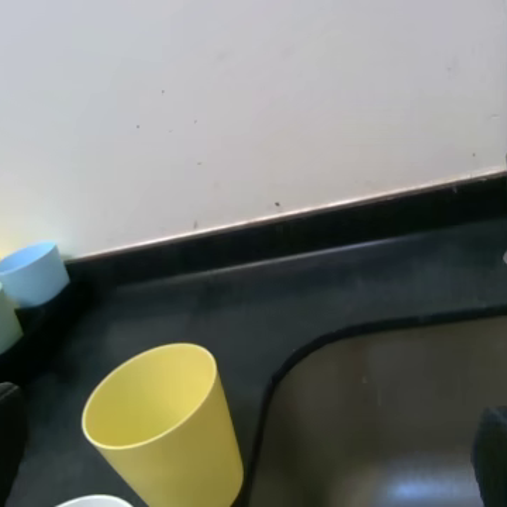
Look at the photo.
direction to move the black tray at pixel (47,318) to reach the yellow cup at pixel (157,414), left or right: right
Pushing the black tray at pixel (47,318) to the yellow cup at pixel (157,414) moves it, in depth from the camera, closer
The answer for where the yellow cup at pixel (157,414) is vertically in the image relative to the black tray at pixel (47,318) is down.
